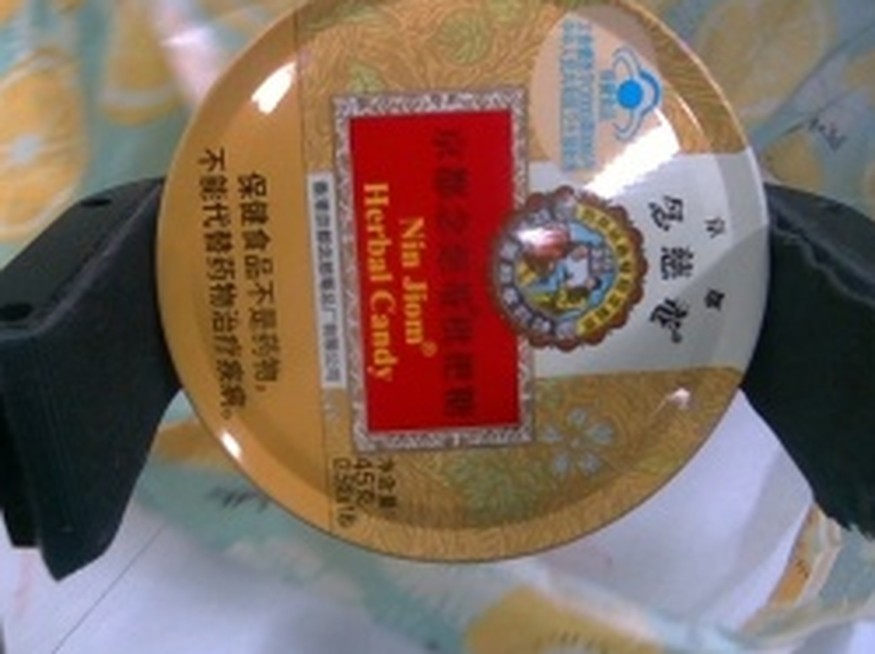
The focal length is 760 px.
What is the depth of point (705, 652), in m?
0.178
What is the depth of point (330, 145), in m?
0.077
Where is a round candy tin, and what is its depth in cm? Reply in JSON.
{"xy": [460, 257], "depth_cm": 7.8}
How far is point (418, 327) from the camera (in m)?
0.078
